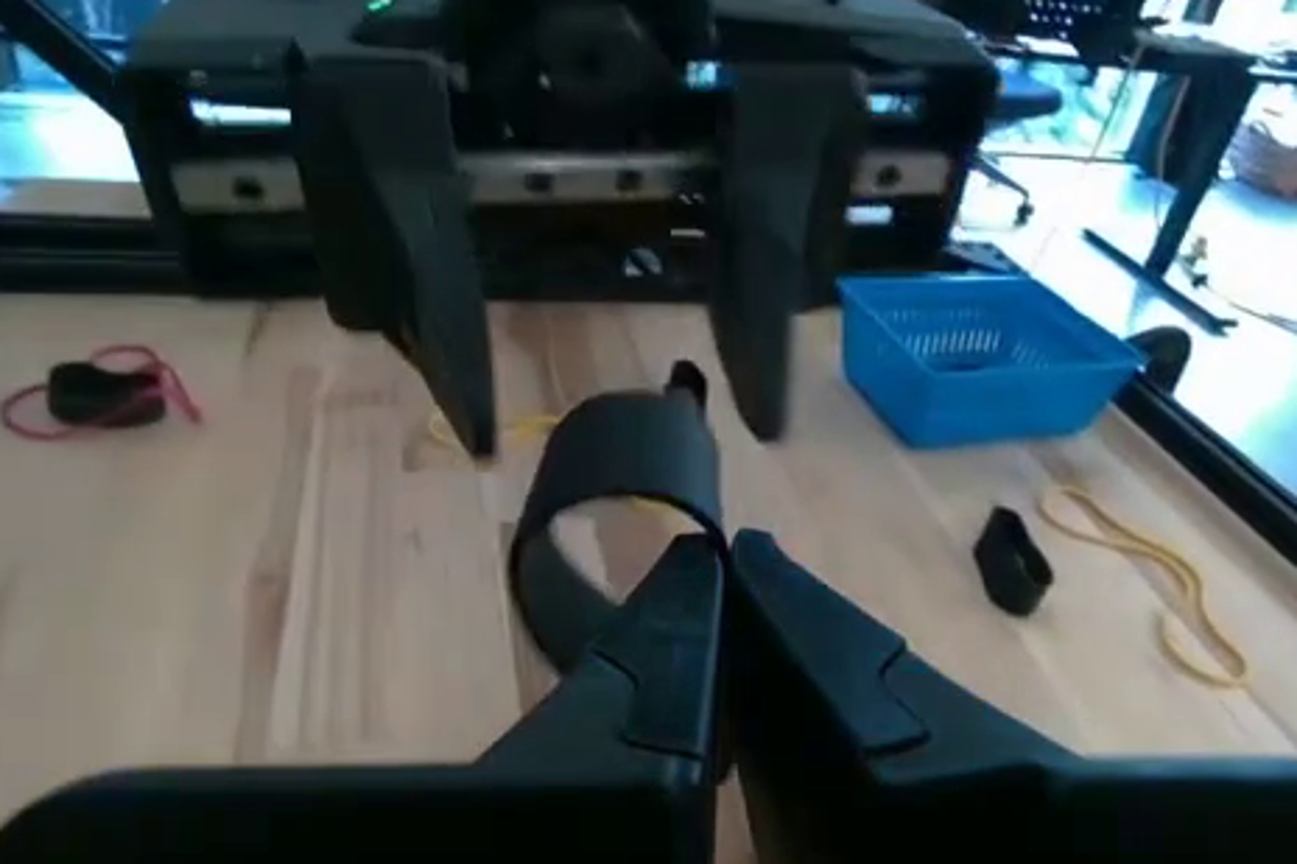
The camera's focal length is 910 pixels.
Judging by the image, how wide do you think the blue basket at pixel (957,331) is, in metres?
Approximately 0.167 metres.
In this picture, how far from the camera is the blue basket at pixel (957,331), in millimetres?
Its depth is about 601 millimetres.
